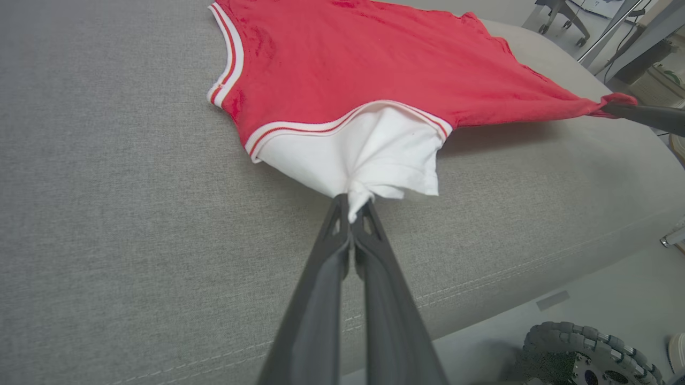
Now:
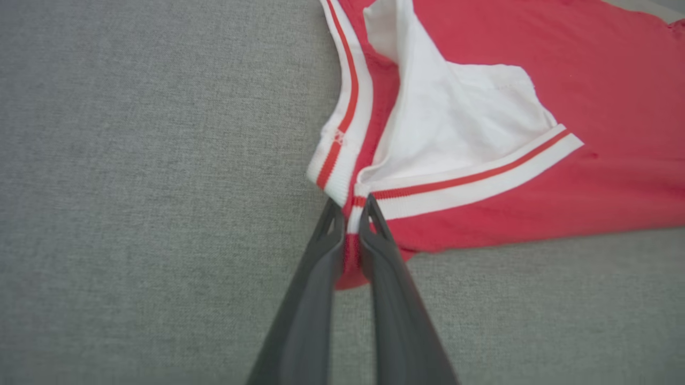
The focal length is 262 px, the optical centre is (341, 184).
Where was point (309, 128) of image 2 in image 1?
[225, 115]
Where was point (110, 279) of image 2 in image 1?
[89, 230]
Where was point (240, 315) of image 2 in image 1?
[195, 235]
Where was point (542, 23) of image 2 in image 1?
[376, 38]
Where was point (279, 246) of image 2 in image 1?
[216, 188]
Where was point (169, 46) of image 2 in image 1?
[110, 77]
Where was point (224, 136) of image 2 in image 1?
[164, 128]
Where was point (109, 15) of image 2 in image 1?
[55, 63]
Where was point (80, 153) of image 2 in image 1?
[50, 153]
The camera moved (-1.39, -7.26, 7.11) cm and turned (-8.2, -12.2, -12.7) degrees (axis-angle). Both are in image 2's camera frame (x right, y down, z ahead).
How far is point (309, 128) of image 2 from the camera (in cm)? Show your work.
Match in image 1: (225, 115)
Lens distortion: small
With the camera's turn undone = (225, 115) rotated by (8.2, 12.2, 12.7) degrees = (304, 61)
Disparity in y = 61 - 128 = -67 px
Pixels from centre = 61 - 184 = -123 px
Depth = (focal length × move down - pixels from centre × move ahead) / disparity = (262 × (-7.26) - (-123) × 7.11) / (-67) = (-1902.12 - (-874.53)) / (-67) = -1027.59 / (-67) = 15.3 cm
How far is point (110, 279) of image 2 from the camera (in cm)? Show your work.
Match in image 1: (89, 230)
Lens distortion: too large to triangulate
Depth ≈ 11.8 cm
